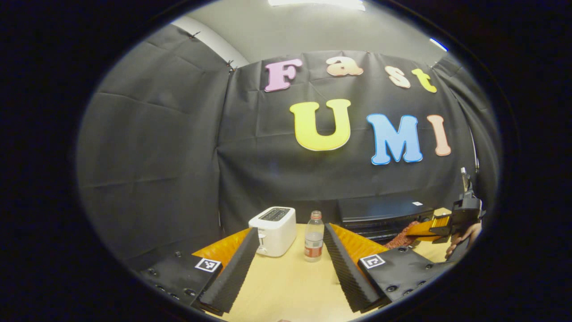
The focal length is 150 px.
The spot at <201, 228> and the white toaster at pixel <273, 225>: which is further from the camera? Reply in plain English.
Farther: the spot at <201, 228>
The spot at <211, 205> — depth (inches)? Reply in plain English.
The camera is 28.3 inches from the spot at <211, 205>.
Please give distance of the white toaster at pixel <273, 225> from the spot at <211, 205>. Report lengths in inches. Reply in plain English.
Straight line: 19.0 inches.
I need to know: is the spot at <234, 205> nearer the camera than the spot at <392, 169> is? Reply YES or NO.
NO
From the camera, how far is the spot at <187, 78> (inches)? Reply in plain English.
It's about 23.7 inches away.
How much distance separates the camera from the spot at <329, 144> (inches)? Reply in plain English.
I'd say 29.1 inches.
How far does the spot at <361, 116> lie from the point of view of this shot (inches)? Reply in plain English.
27.9 inches from the camera.
